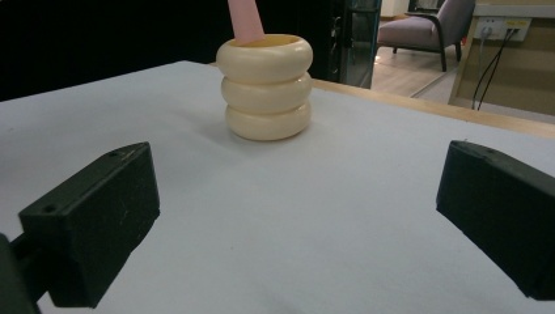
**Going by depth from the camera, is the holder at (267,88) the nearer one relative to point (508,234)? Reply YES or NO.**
NO

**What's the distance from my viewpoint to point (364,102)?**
40.6 centimetres or so.

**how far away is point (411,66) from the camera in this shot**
310.4 centimetres, roughly.

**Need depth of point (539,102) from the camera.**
Close to 115.5 centimetres.

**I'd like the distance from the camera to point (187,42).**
Roughly 97.7 centimetres from the viewpoint.

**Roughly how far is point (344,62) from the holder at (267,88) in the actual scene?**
approx 144.3 centimetres

